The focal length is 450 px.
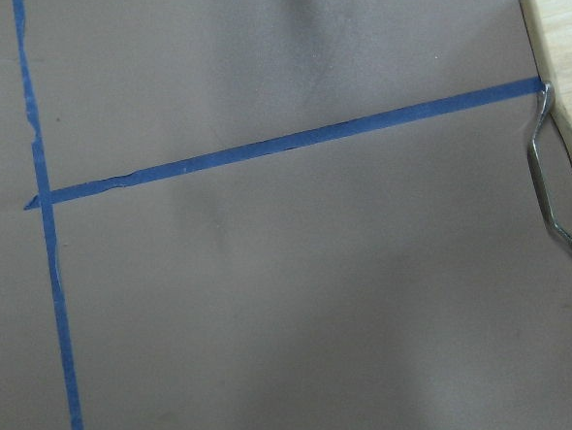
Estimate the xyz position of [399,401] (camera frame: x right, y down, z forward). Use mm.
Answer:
(73, 120, 288)

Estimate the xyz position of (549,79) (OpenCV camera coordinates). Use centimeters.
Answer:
(16.0, -8.2, 27.4)

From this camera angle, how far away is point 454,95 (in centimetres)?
29.3

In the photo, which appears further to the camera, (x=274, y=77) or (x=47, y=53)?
(x=47, y=53)

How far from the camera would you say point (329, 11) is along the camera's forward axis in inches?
12.23

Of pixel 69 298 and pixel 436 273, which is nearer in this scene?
pixel 436 273

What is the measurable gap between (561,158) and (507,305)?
9.7 centimetres

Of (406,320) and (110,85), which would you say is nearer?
(406,320)

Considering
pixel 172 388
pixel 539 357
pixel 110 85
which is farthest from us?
pixel 110 85

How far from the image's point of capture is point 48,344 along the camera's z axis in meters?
0.33

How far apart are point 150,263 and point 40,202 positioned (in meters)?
0.10

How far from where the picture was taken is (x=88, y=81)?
1.110 feet

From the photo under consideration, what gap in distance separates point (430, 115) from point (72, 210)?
0.871 feet

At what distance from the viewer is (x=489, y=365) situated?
281mm

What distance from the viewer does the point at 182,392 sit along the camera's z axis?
0.31 m

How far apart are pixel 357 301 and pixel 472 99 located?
0.494 feet

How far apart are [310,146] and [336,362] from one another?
5.76 inches

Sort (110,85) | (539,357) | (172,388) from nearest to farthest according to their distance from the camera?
(539,357) → (172,388) → (110,85)

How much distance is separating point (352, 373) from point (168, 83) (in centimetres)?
24.0

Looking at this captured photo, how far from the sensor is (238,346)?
0.31m

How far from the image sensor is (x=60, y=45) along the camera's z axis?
1.129 ft

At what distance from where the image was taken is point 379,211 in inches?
11.71

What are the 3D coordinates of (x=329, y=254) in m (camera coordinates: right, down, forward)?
(0.029, 0.027, 0.301)
